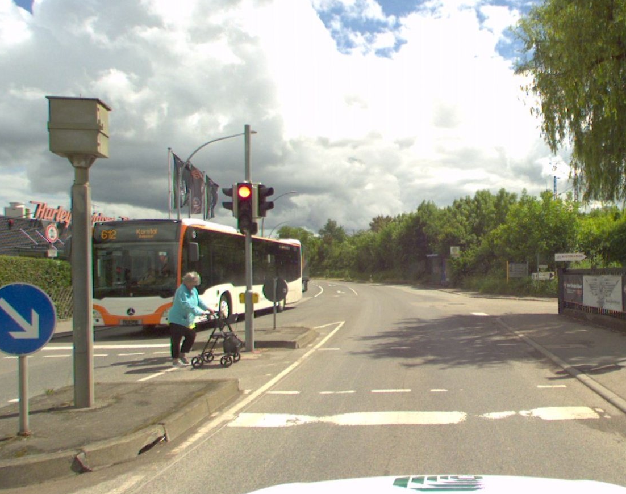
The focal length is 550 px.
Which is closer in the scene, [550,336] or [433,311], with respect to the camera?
[550,336]

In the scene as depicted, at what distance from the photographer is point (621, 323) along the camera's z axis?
1076 cm

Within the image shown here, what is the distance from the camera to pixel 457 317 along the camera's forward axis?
1637 centimetres

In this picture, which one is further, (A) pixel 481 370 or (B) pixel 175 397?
(A) pixel 481 370

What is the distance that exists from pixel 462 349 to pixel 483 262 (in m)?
33.1

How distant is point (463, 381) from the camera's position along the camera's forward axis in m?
7.11

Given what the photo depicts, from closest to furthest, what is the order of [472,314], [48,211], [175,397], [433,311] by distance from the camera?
[175,397]
[472,314]
[433,311]
[48,211]

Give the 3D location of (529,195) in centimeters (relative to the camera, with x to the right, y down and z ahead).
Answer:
(1412, -331, 3368)

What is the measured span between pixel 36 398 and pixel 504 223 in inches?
1455

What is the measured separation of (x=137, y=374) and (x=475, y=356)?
5366 millimetres

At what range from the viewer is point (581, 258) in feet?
99.9

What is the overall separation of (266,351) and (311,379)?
2870 millimetres

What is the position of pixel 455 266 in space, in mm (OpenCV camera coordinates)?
(12028, 1629, 43904)

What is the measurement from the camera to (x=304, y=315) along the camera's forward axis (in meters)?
20.1

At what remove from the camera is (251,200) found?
422 inches

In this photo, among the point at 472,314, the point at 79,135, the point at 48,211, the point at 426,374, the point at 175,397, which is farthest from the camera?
the point at 48,211

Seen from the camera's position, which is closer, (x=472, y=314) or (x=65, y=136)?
(x=65, y=136)

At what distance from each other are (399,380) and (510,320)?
812cm

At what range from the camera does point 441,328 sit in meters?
13.8

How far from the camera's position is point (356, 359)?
9435 mm

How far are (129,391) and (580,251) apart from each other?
3418 centimetres

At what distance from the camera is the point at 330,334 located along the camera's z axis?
1337cm

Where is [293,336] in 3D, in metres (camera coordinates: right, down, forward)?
(-0.28, 1.84, 11.78)
